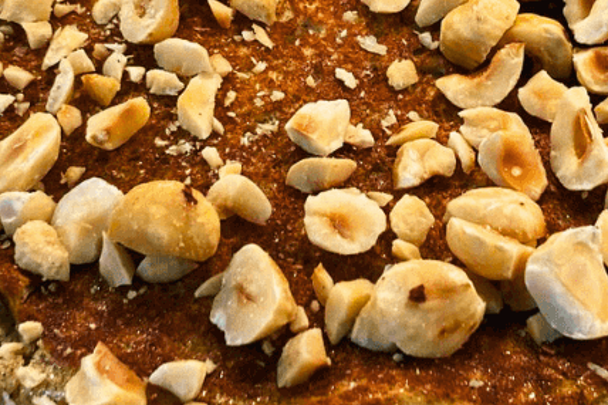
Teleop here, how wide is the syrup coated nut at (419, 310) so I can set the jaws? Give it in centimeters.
1.2
